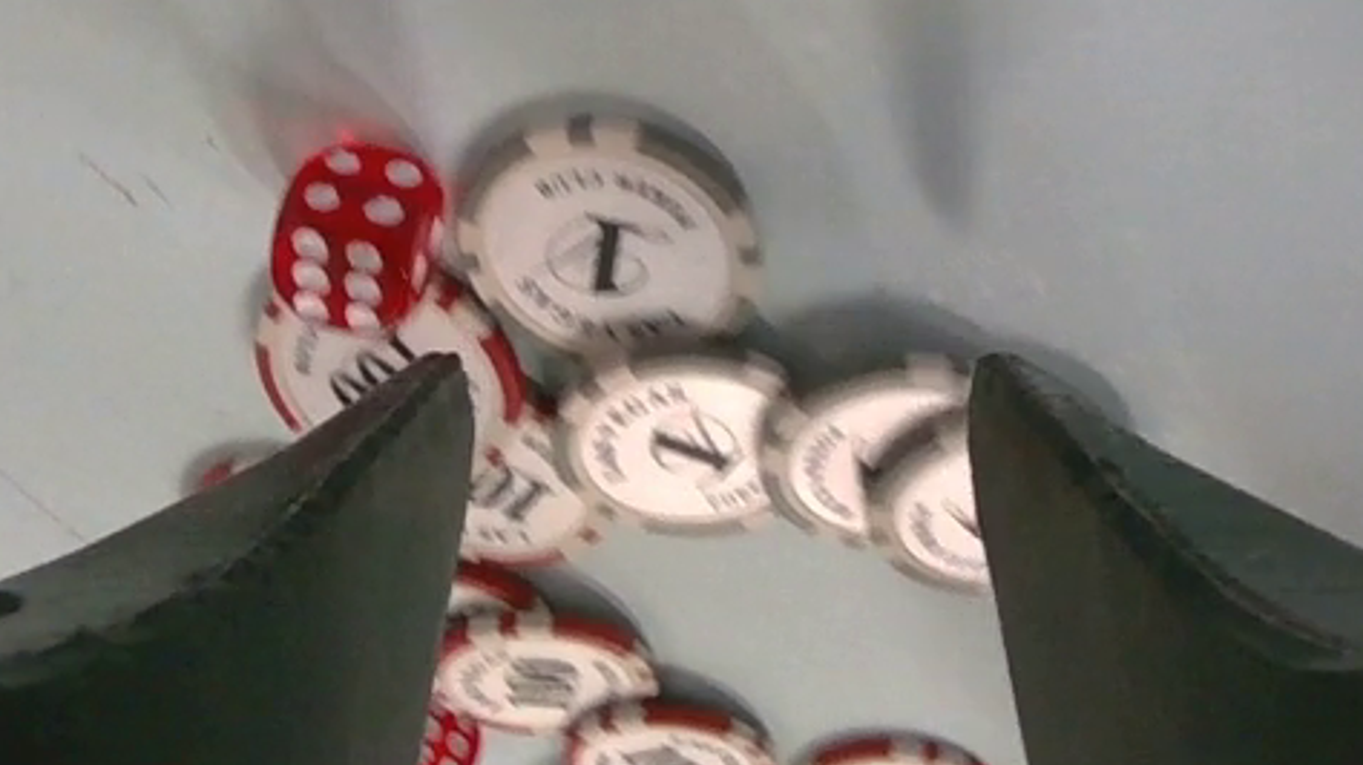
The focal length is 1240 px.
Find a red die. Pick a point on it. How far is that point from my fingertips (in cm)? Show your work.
Where the fingertips would meet: pixel (714, 384), depth ~ 14.9 cm
Red die: pixel (366, 202), depth ~ 15.0 cm
Forward = object depth - fingertip depth = 15.0 - 14.9 = 0.1 cm
Right of the fingertips ~ -4.2 cm
Down from the fingertips ~ -2.2 cm
Total distance = sqrt(forward**2 + right**2 + down**2) = sqrt(0.1**2 + (-4.2)**2 + (-2.2)**2) = 4.7 cm
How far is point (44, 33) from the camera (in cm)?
15.4
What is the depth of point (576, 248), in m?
0.162
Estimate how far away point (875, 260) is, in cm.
16.0
